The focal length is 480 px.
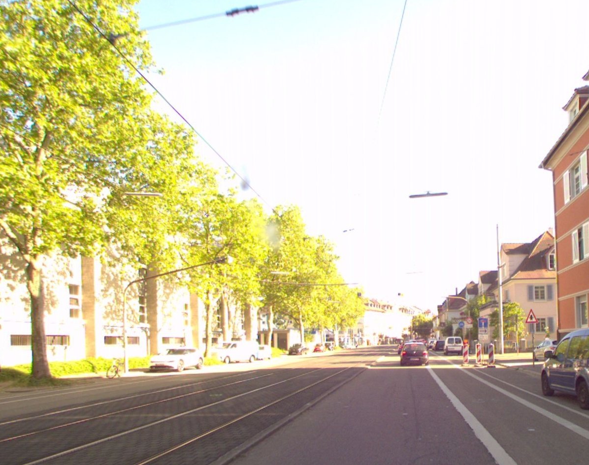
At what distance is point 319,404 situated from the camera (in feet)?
36.7

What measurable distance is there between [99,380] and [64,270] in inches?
342

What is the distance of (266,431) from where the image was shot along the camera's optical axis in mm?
7703

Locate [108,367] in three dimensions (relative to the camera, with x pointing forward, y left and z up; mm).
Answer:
(31881, 11231, -8429)

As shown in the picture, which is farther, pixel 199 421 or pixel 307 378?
pixel 307 378

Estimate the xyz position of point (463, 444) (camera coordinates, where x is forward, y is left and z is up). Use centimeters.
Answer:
(609, -238, -293)

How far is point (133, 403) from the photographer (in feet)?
40.9

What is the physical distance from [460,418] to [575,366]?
11.5 ft

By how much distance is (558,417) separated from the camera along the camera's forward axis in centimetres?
788

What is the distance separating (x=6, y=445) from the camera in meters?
7.73

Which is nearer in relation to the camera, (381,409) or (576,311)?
(381,409)

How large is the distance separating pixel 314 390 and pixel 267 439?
6.68 meters

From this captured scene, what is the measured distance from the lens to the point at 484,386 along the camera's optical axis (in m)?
14.2

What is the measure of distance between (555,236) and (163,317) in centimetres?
3173

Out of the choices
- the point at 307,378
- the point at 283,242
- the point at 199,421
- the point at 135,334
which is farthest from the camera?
the point at 283,242

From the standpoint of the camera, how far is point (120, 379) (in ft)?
87.3

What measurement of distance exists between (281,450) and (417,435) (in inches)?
84.6

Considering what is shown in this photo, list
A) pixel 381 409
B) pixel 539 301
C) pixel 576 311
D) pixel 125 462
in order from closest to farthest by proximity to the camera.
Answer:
pixel 125 462
pixel 381 409
pixel 576 311
pixel 539 301

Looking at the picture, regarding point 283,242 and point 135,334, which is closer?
point 135,334

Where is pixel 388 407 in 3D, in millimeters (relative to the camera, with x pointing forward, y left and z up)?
(10149, -2078, -3838)

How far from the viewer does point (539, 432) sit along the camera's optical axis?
21.4 feet

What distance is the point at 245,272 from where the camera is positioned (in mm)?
42838

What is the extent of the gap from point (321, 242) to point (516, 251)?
2107cm
